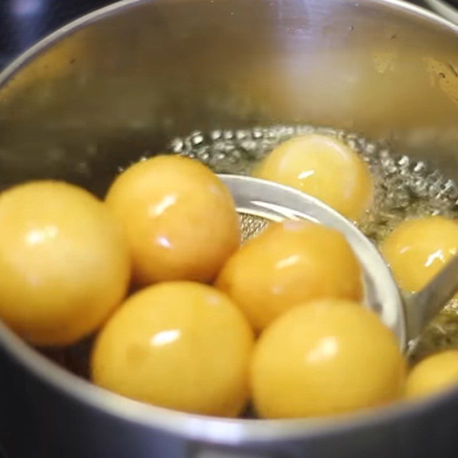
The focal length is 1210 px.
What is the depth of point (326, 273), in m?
0.357
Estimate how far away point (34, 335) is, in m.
0.349
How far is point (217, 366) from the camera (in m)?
0.330
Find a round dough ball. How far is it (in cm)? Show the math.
Position in the image: (177, 350)
Edges: (97, 339), (248, 359)
Span in pixels = sqrt((248 - 97)**2 + (359 - 339)**2) = 152 px
True span ~ 4.2 cm
Depth = focal length * true span / span in pixels = 1210 * 4.2 / 152 = 33.4 cm
